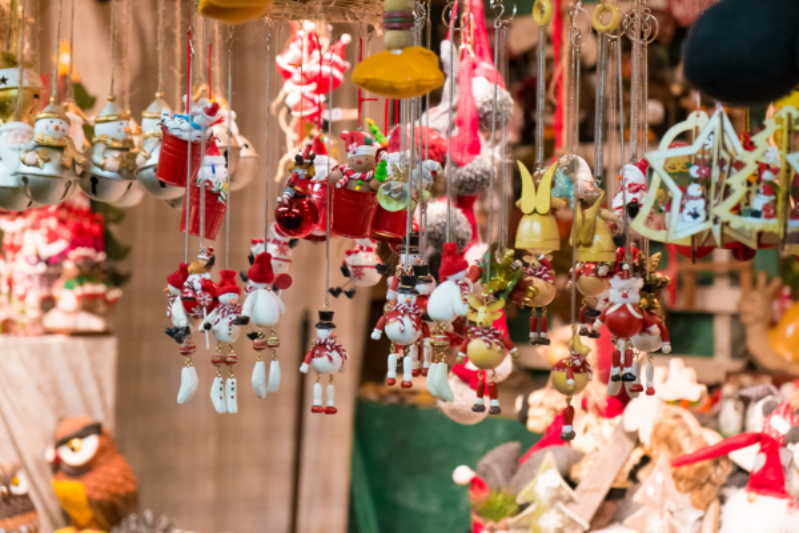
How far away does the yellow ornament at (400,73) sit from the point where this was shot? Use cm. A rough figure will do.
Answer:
Approx. 71cm
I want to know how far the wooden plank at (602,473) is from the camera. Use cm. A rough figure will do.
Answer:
Approx. 108cm
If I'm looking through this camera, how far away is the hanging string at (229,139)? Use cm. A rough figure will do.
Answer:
Approx. 87cm
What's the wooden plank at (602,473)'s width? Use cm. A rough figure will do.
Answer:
Approx. 2cm
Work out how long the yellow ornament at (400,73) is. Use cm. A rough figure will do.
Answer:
Approx. 5cm
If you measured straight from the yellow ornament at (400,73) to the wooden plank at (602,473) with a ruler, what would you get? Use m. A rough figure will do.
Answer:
Approx. 0.50m
